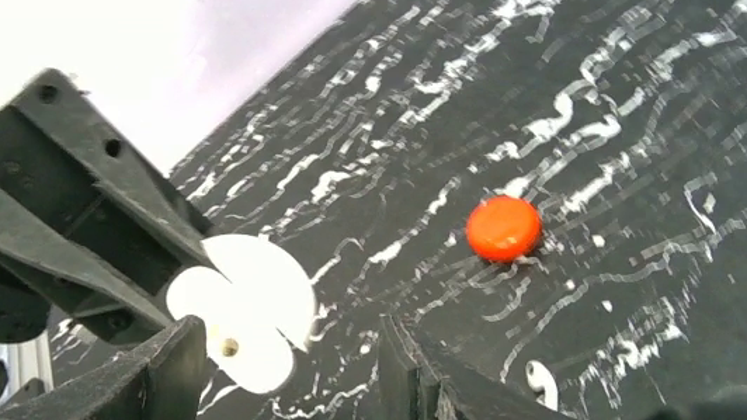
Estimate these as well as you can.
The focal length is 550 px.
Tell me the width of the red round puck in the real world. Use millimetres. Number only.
51
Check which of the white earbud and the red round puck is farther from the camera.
red round puck
